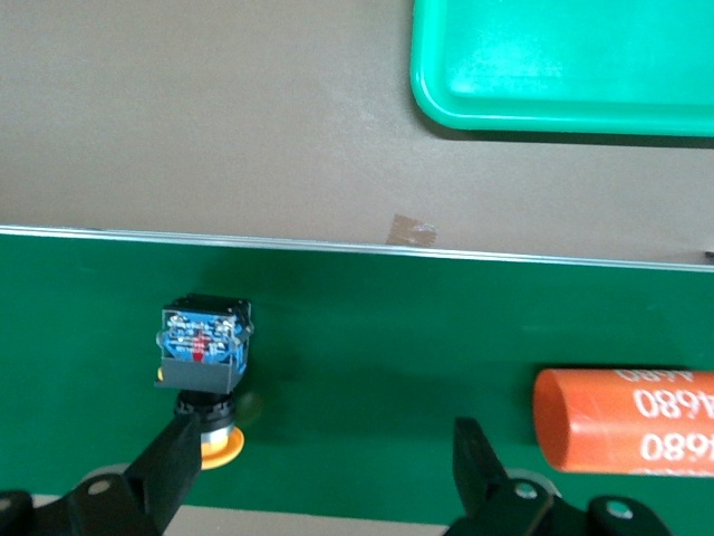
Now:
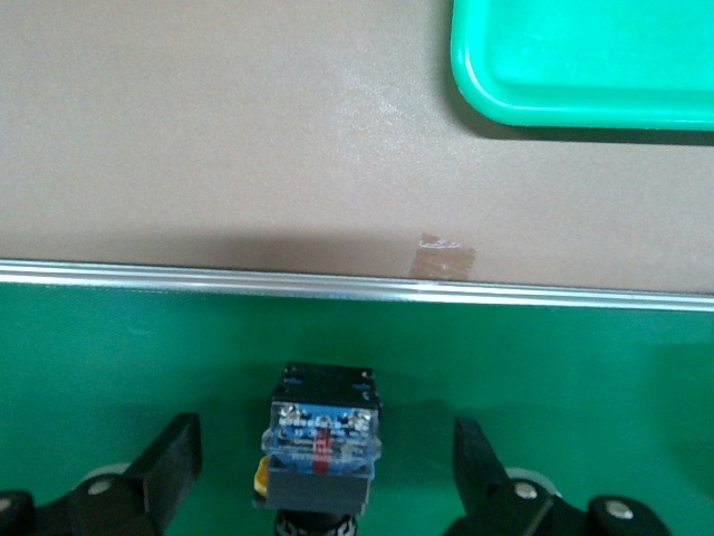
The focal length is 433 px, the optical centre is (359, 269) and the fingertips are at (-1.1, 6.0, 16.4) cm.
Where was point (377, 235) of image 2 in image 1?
[359, 214]
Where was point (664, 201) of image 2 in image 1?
[588, 190]
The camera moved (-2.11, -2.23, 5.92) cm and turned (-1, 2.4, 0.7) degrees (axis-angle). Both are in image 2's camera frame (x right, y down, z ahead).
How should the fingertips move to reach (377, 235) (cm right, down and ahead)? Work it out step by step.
Match in image 1: (359, 214)
Lens distortion: small
Without the rotation = (359, 214) rotated by (1, -2.4, -0.7) degrees = (340, 206)
Shift in x = 340 - 377 = -37 px
Pixels from centre = 340 - 359 = -19 px
Depth = (focal length · move right - pixels from centre · move ahead) / shift = (433 · (-2.11) - (-19) · 5.92) / (-37) = (-913.63 - (-112.48)) / (-37) = -801.15 / (-37) = 21.7 cm
Right of the camera = (x - centre x) · depth / focal length = (377 - 359) · 21.7 / 433 = 0.9 cm
Down from the camera = (y - centre y) · depth / focal length = (235 - 269) · 21.7 / 433 = -1.7 cm
Offset = (right, down, depth) - fingertips = (0.9, -1.7, 21.7) - (-1.1, 6.0, 16.4) = (2.0, -7.7, 5.3) cm
If I closed now, would that point be between the fingertips? no
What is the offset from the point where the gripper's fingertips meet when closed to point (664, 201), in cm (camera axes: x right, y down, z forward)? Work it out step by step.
Match in image 1: (588, 190)
Lens distortion: small
Without the rotation = (588, 190) rotated by (1, -2.4, -0.7) degrees = (565, 181)
Shift in x = 565 - 664 = -99 px
Pixels from centre = 565 - 359 = 206 px
Depth = (focal length · move right - pixels from centre · move ahead) / shift = (433 · (-2.11) - 206 · 5.92) / (-99) = (-913.63 - 1219.52) / (-99) = -2133.15 / (-99) = 21.5 cm
Right of the camera ≈ 15.3 cm
Down from the camera ≈ -3.4 cm
Offset = (right, down, depth) - fingertips = (15.3, -3.4, 21.5) - (-1.1, 6.0, 16.4) = (16.4, -9.4, 5.1) cm
If I closed now, would that point be between the fingertips? no
